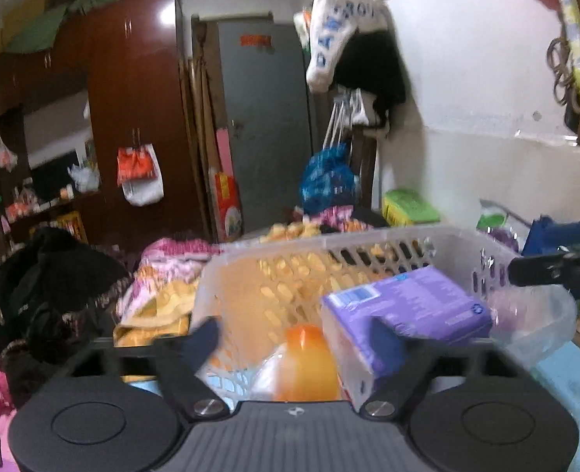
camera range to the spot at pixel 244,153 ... 2429 millimetres
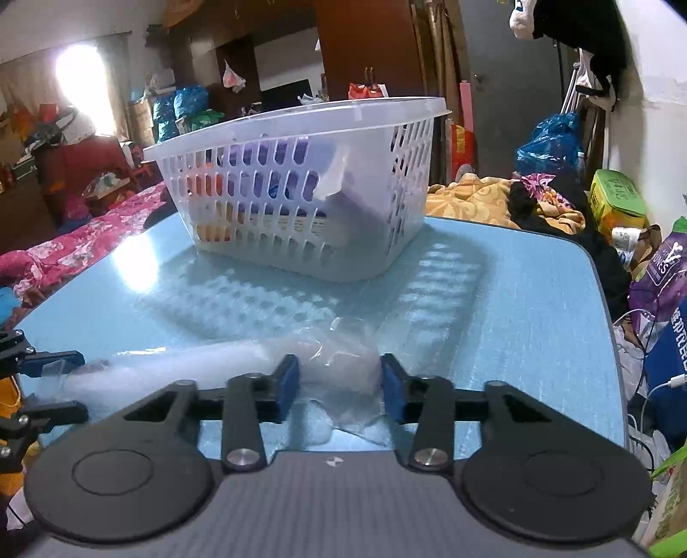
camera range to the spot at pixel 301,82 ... 2446 millimetres
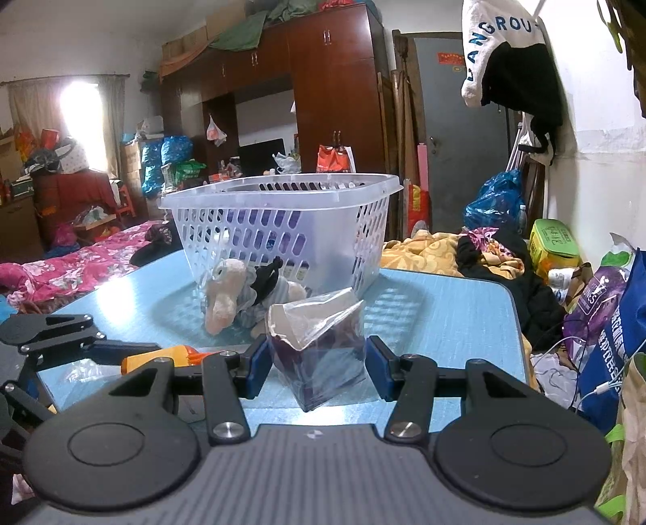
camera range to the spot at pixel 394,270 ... 397 millimetres
